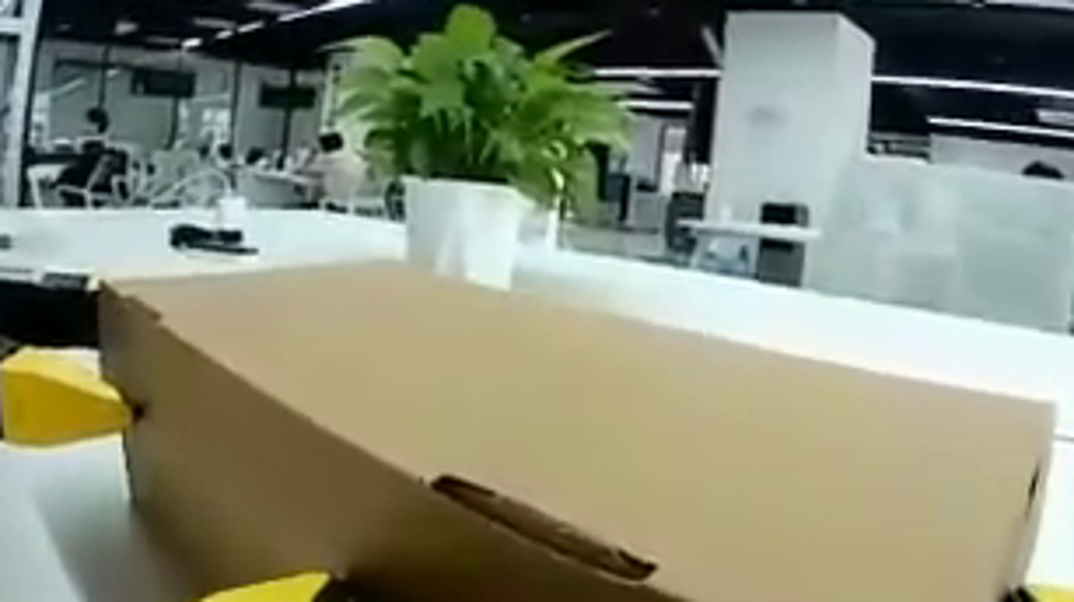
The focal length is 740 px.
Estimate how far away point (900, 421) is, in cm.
15.1
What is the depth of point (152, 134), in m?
4.879
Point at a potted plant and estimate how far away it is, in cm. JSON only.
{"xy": [488, 124], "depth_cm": 80.7}
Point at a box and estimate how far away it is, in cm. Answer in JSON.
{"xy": [680, 582], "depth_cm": 8.2}
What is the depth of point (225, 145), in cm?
503.9
